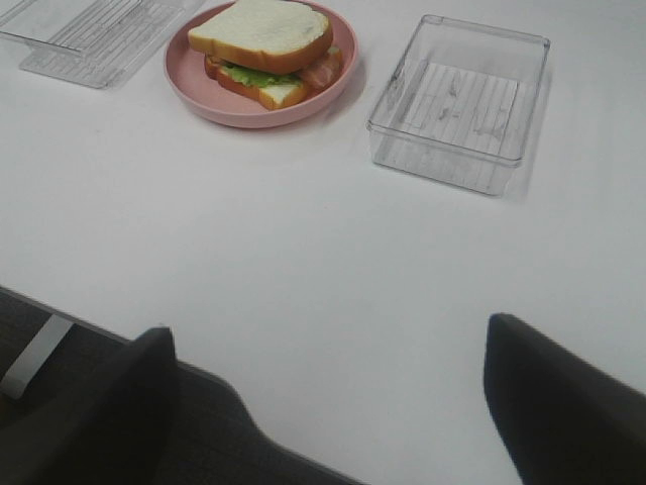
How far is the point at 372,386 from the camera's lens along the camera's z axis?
346mm

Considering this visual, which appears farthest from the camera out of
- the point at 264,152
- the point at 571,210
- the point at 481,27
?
the point at 481,27

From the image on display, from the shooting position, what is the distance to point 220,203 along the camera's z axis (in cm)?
44.5

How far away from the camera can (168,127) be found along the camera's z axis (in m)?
0.504

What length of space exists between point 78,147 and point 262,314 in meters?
0.263

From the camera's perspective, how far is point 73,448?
7.3 cm

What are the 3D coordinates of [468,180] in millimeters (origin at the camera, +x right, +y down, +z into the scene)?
(127, -39, 444)

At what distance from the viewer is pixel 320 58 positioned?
1.677 feet

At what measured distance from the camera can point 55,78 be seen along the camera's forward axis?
1.830ft

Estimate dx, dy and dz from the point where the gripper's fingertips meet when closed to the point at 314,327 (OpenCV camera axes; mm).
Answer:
(-7, 45, 252)

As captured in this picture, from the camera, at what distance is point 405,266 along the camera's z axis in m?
0.403

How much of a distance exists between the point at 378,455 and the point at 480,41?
416mm

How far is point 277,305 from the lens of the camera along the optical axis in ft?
1.258

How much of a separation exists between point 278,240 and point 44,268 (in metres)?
0.187

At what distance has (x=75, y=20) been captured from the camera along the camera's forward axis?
62.8cm

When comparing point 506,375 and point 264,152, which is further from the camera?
point 264,152

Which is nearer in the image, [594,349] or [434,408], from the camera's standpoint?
[434,408]

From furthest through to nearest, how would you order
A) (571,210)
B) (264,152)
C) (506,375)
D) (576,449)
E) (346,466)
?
(264,152), (571,210), (346,466), (506,375), (576,449)

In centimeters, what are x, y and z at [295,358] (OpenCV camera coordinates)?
(-2.0, 9.5, 35.9)

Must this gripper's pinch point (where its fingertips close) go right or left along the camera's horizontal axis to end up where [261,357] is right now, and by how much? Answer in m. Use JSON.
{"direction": "left", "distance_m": 0.044}

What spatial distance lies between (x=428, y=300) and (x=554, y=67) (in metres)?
0.333

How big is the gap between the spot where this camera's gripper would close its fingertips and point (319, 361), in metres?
0.246

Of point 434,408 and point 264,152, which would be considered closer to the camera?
point 434,408

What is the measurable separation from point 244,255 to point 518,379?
0.326 meters

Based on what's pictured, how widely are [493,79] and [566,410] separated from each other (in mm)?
514

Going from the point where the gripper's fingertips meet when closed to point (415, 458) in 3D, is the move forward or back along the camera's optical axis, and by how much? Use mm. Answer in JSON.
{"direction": "forward", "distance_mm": 199}

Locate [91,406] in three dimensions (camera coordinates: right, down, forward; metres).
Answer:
(-0.038, 0.030, 0.083)
